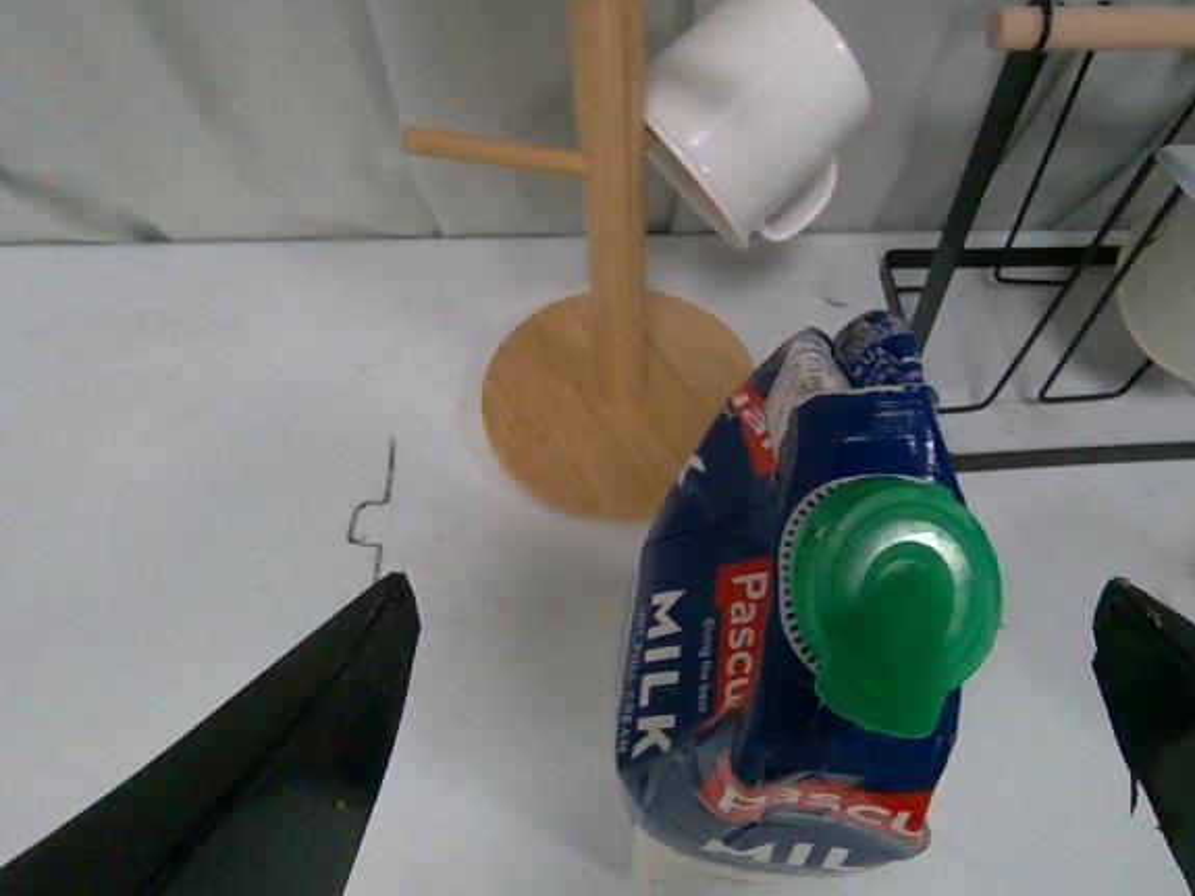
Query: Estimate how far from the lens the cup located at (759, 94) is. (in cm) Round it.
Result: Around 26 centimetres.
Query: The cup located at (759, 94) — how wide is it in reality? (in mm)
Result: Best guess: 73 millimetres.
